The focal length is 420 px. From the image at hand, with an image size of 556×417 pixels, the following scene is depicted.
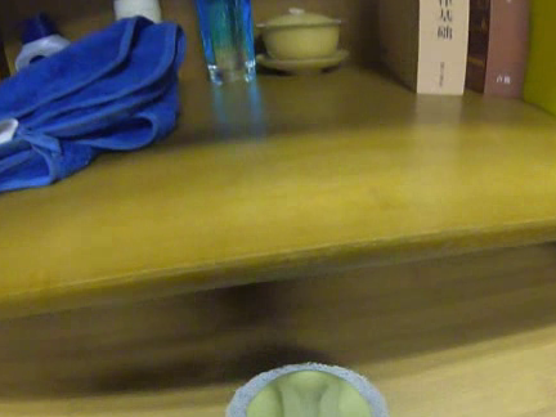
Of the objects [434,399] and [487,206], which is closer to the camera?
[487,206]

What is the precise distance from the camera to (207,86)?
39.0 cm

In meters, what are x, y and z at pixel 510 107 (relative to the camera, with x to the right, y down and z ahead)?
(0.171, -0.098, 0.280)

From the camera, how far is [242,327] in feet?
0.88

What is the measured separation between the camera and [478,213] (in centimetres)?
15.1

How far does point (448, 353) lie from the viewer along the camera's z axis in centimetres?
23.1

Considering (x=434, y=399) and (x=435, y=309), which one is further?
(x=435, y=309)

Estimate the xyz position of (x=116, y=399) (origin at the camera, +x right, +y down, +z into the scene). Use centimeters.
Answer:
(-10.4, 13.0, 22.2)

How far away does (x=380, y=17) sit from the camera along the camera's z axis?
0.40 meters

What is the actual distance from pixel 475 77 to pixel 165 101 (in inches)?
9.47

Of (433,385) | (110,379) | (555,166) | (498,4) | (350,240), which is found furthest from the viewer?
(498,4)

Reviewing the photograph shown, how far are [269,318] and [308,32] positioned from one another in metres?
0.28

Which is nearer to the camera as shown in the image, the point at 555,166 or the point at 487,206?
the point at 487,206

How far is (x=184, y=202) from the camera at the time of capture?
0.18 meters

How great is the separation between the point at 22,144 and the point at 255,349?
205 millimetres

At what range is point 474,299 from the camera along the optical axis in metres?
0.27

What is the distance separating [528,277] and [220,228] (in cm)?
25.1

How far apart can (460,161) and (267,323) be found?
0.17 m

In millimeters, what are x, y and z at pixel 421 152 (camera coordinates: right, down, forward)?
(72, -35, 206)

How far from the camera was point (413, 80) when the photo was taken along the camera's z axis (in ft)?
1.03

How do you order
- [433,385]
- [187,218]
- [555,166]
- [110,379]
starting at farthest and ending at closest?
[110,379], [433,385], [555,166], [187,218]

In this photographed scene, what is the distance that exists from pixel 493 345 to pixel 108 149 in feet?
0.92

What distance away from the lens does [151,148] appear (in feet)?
0.81
